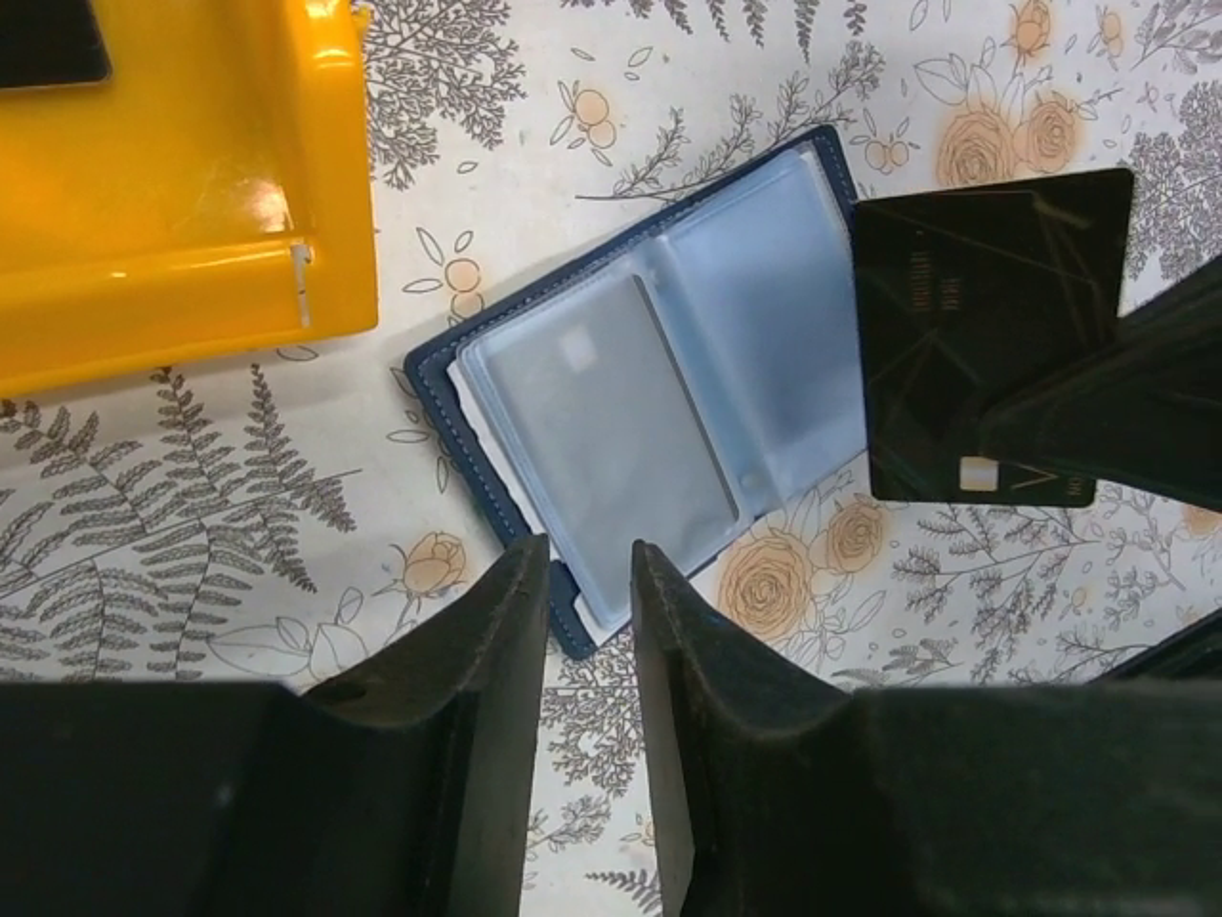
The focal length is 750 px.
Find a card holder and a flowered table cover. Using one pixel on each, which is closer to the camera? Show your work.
Card holder: at (663, 390), depth ~ 22.0 cm
Flowered table cover: at (239, 516), depth ~ 19.0 cm
Compare the depths: 19.0 < 22.0
Closer to the camera: flowered table cover
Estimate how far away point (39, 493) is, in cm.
17.2
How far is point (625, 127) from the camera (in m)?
0.22
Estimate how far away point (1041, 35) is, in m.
0.27
